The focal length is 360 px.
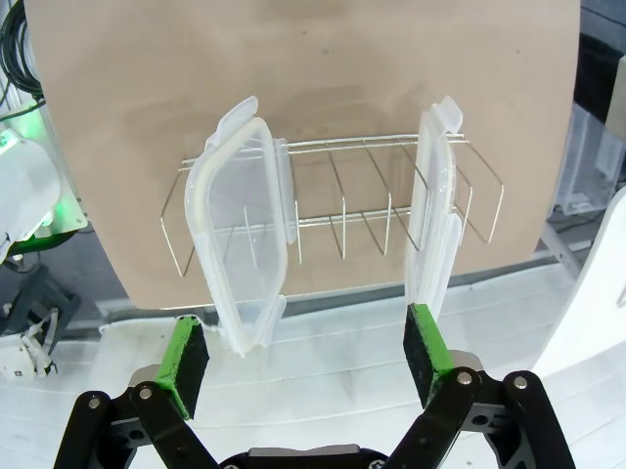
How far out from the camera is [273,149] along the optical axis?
1.107 feet

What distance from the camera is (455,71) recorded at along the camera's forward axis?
315 mm

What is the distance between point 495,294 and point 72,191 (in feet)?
6.066

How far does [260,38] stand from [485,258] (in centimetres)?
40.2

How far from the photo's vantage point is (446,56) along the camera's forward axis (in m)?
0.305

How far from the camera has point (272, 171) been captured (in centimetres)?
34.6

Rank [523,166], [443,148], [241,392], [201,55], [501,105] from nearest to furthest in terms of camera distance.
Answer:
1. [443,148]
2. [201,55]
3. [501,105]
4. [523,166]
5. [241,392]

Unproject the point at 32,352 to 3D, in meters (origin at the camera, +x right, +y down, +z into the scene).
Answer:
(-1.324, 0.521, 1.215)

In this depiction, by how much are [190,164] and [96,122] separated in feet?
0.380

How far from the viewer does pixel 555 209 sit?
1530 millimetres

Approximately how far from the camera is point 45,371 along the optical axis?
4.183ft

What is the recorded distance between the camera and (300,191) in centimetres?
38.1

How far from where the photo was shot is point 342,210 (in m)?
0.389

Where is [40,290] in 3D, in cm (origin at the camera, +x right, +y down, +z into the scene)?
(-143.8, 26.1, 144.0)

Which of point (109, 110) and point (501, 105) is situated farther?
point (501, 105)

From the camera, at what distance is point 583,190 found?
4.676 feet

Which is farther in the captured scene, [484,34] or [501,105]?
[501,105]

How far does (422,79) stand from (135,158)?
308mm

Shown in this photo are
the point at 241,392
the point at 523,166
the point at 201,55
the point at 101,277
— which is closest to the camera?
the point at 201,55

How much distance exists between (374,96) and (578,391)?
1602mm

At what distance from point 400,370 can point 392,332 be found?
0.203 metres

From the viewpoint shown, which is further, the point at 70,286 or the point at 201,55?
the point at 70,286

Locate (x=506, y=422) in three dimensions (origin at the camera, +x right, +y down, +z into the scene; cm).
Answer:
(5.6, 5.4, 8.5)
